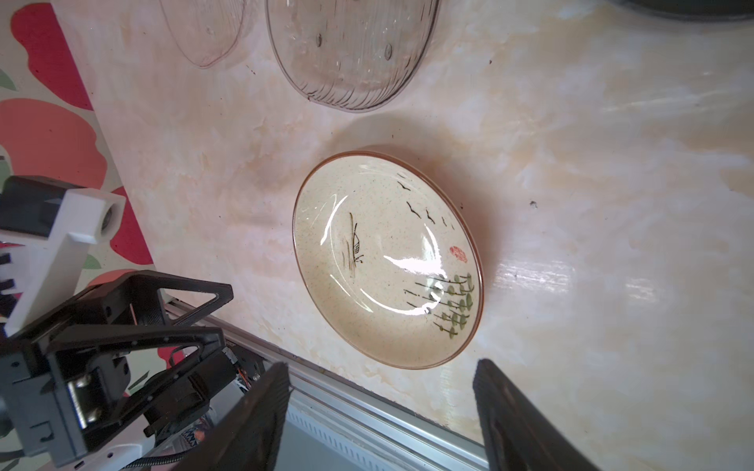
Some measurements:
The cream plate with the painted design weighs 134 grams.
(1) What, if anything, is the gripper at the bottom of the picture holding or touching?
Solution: The gripper isn't holding or touching anything; its dark fingers are open and empty.
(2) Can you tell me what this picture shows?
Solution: A cream plate with a painted plant-like design sits on a pale marbled tabletop near some clear dishes, with an open dark gripper at the bottom edge and another robotic device at the left.
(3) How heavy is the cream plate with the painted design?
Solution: 134 grams
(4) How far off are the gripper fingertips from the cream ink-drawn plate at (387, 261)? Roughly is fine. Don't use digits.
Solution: Six inches
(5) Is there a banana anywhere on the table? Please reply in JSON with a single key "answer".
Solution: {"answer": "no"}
